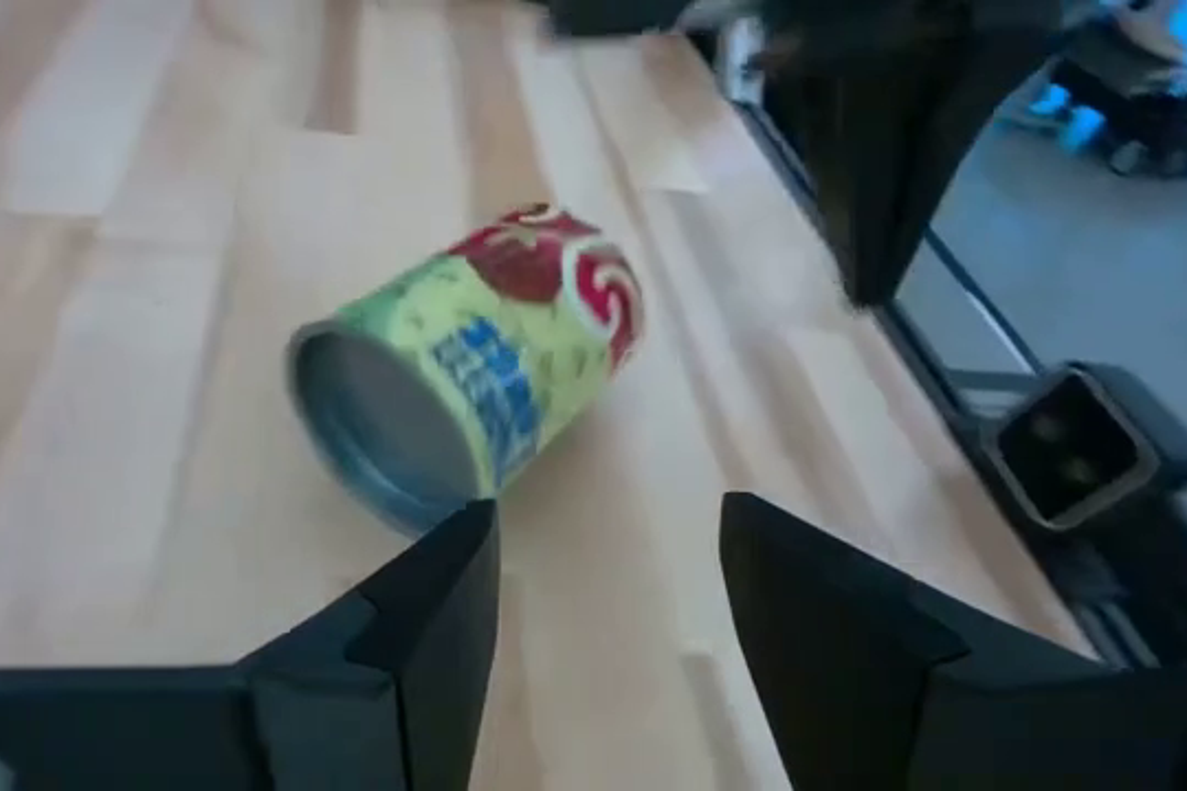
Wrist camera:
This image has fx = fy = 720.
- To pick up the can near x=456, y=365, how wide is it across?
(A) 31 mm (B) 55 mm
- B
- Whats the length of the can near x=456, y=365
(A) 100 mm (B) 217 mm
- A
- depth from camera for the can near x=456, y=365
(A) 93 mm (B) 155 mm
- B
